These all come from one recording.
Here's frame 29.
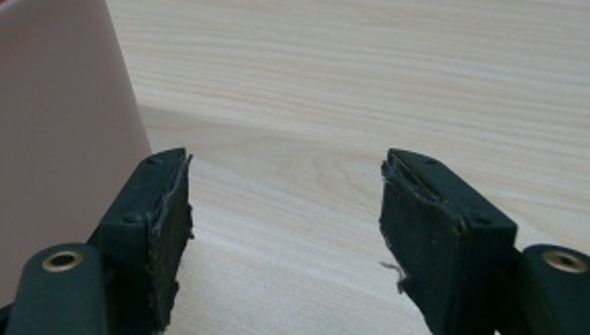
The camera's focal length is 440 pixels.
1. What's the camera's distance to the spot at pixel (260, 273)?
Approximately 19.3cm.
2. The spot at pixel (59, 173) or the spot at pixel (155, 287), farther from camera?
I'd go with the spot at pixel (59, 173).
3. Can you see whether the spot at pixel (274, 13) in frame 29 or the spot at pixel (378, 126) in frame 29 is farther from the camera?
The spot at pixel (274, 13) in frame 29 sits farther back.
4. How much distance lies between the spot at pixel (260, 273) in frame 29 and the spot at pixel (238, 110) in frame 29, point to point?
My estimate is 11.6cm.
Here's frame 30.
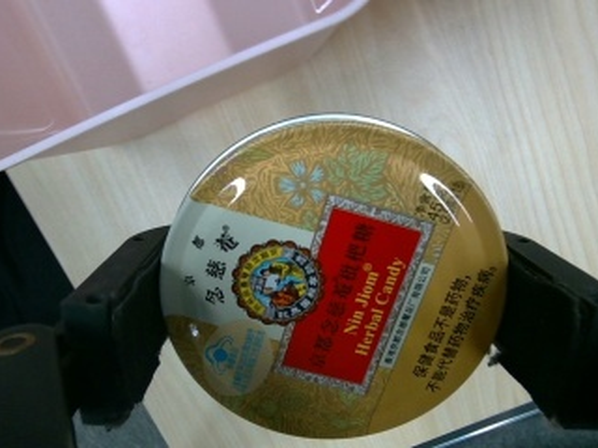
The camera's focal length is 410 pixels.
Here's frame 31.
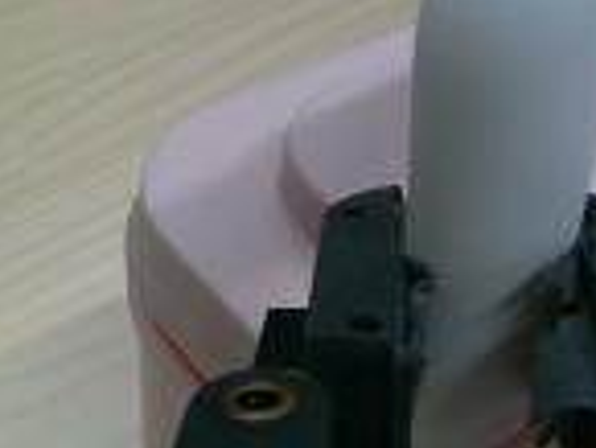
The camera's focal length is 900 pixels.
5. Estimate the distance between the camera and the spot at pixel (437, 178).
Maybe 8.9cm.
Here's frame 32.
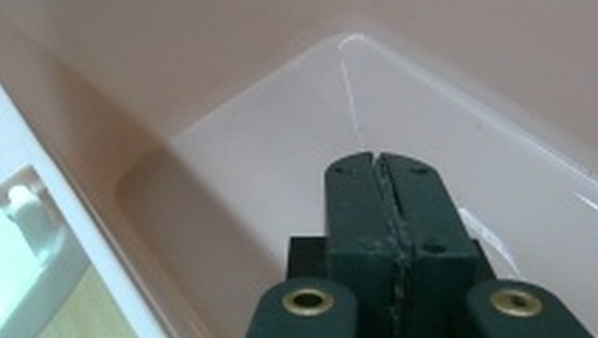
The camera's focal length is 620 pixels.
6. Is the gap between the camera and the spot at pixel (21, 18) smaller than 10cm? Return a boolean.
false
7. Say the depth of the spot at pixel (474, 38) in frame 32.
Its depth is about 23.9cm.
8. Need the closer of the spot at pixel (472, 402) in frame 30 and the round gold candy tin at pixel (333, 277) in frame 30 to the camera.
That would be the round gold candy tin at pixel (333, 277) in frame 30.
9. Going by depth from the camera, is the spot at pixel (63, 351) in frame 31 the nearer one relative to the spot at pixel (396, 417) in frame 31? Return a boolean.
false
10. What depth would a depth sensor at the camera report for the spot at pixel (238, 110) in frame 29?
The spot at pixel (238, 110) in frame 29 sits about 27.3cm away.
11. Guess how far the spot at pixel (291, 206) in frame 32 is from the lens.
Its depth is about 24.4cm.
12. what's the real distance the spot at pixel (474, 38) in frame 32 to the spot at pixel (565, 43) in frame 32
Approximately 4.2cm.
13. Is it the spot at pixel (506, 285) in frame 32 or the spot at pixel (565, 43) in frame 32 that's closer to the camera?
the spot at pixel (506, 285) in frame 32
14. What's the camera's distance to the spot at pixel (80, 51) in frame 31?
37.6cm or so.
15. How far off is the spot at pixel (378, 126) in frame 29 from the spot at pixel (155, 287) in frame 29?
Somewhere around 20.6cm.
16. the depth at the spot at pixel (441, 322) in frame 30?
I'd say 7.4cm.
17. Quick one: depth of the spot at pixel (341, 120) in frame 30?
6.6cm from the camera.
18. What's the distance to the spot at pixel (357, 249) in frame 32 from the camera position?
7.9cm, roughly.
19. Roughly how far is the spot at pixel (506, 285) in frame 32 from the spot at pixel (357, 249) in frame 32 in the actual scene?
1.9cm or so.
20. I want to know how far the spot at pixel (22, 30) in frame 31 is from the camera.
That's 37.9cm.
